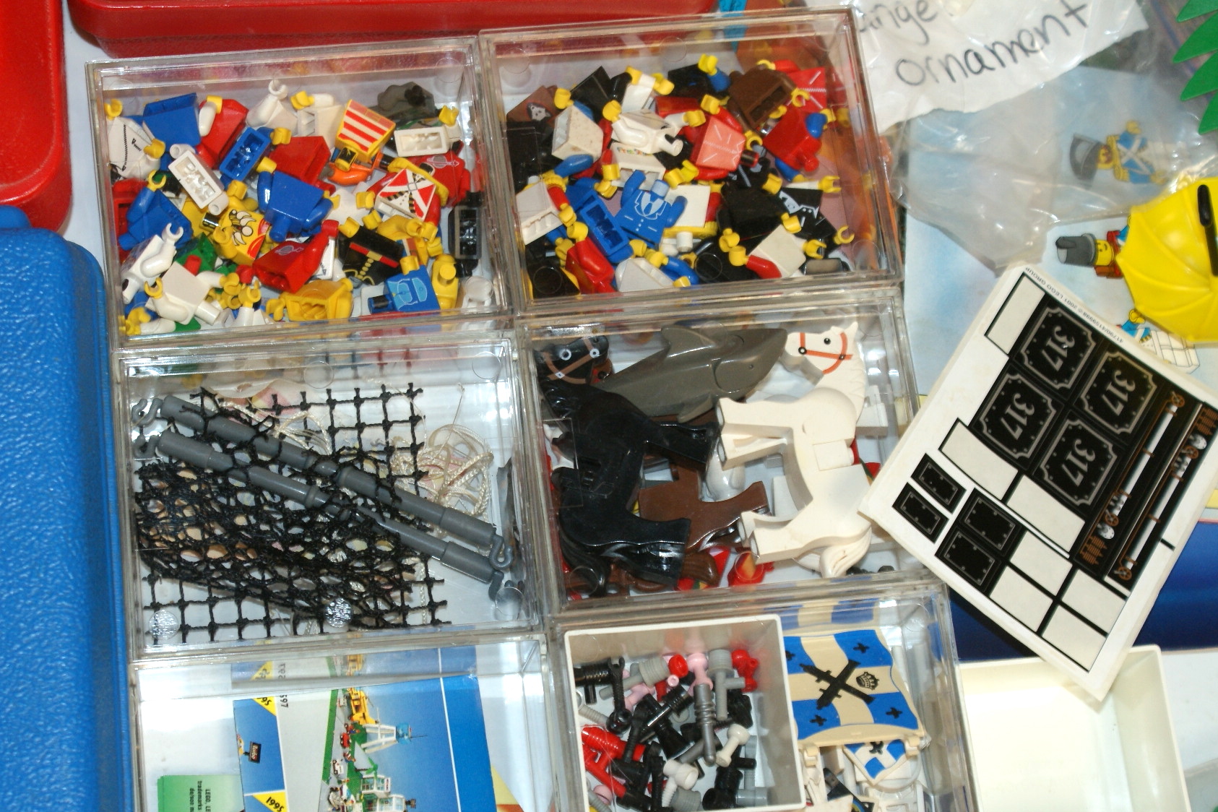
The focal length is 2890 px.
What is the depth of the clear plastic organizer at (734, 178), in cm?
85.2
